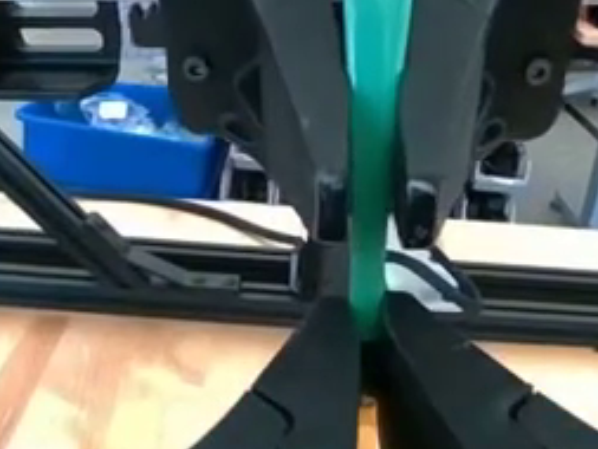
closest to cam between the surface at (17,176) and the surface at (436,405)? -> surface at (436,405)
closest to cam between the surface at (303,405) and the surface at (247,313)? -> surface at (303,405)
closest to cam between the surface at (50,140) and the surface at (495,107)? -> surface at (495,107)
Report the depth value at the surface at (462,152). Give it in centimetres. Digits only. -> 10.9
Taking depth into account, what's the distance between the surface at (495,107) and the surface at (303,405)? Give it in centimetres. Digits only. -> 9.9
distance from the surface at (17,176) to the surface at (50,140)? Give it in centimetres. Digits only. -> 184.1
